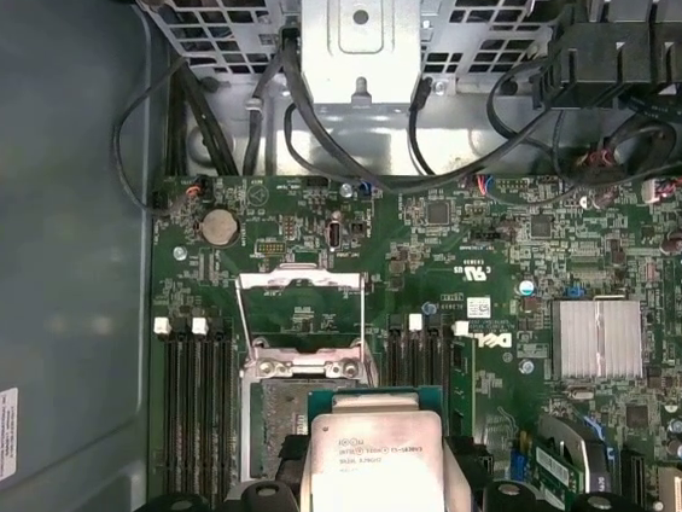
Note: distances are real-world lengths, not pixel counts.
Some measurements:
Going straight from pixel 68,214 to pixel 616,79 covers 23.3 cm.
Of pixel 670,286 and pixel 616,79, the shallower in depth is pixel 616,79.
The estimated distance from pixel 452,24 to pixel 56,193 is 19.1 cm.
